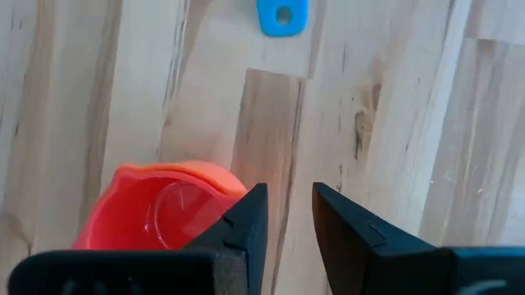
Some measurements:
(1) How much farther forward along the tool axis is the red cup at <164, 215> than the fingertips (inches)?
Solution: The forward distance from the fingertips along the gripper's pointing direction to the red cup at <164, 215> is 2.1 inches.
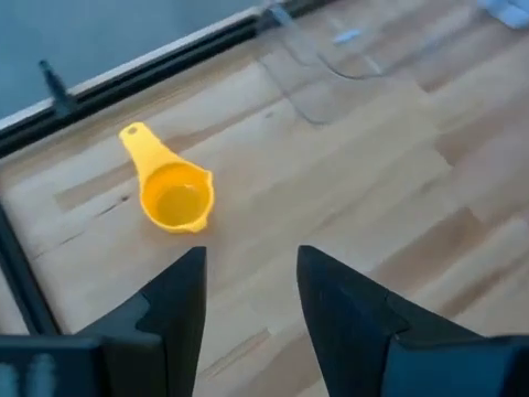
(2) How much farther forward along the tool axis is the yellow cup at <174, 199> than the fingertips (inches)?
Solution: The forward distance from the fingertips along the gripper's pointing direction to the yellow cup at <174, 199> is 10.8 inches.
